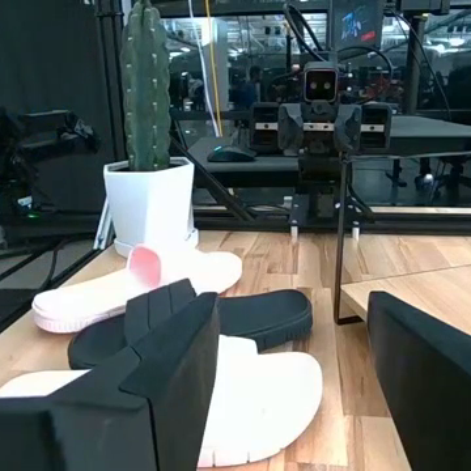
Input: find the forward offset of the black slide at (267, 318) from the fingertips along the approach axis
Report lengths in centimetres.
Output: Approximately 28.0cm.
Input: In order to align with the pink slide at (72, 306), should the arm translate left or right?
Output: Pretty sure it's left.
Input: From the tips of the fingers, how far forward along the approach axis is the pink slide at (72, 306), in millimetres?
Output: Something like 308mm.
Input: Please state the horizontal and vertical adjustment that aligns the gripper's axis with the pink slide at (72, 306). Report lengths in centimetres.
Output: You'd move 21.6cm to the left and 17.8cm down.
